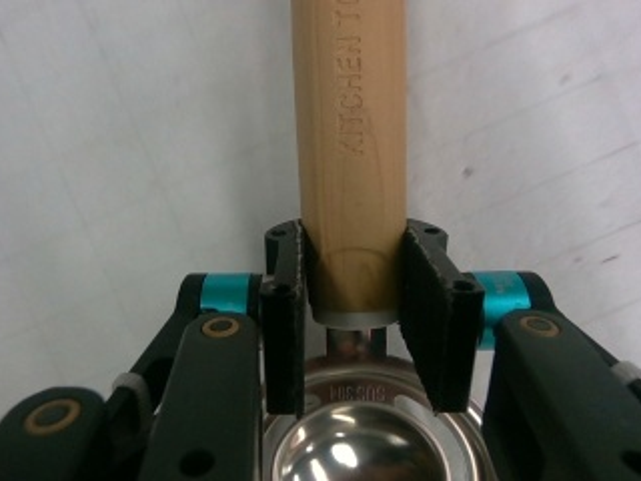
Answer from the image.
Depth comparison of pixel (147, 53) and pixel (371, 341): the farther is pixel (147, 53).
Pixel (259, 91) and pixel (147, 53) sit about 3.2cm from each other.
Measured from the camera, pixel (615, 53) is 11.8cm away.
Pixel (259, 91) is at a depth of 11.6cm.
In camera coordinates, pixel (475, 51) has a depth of 11.7cm.
